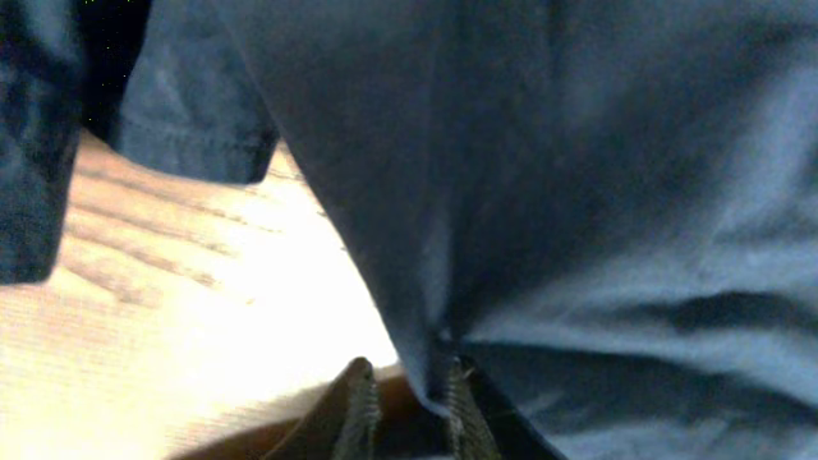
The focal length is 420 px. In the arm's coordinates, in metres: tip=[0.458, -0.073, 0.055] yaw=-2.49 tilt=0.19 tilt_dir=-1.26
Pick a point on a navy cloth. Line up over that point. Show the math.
Navy cloth: pixel (555, 148)
Going straight down, the gripper lands at: (400, 281)
Error right in the image ≈ 0.052 m
Error up in the image ≈ 0.047 m
Image right, in the arm's axes = (cos(yaw), sin(yaw)) = (cos(-2.49), sin(-2.49)) = (-0.795, -0.606)
Image up, in the arm's axes = (-sin(yaw), cos(yaw)) = (0.606, -0.795)
Move = error right × image right + error up × image up = 0.052 × (-0.795, -0.606) + 0.047 × (0.606, -0.795) = (-0.013, -0.069) m
New position = tip + move = (0.458, -0.073) + (-0.013, -0.069) = (0.445, -0.142) m
Distance to move = √((-0.013)² + (-0.069)²) = 0.070 m
Already lined up (within 0.02 m)? 0.070 ≥ 0.02, so no
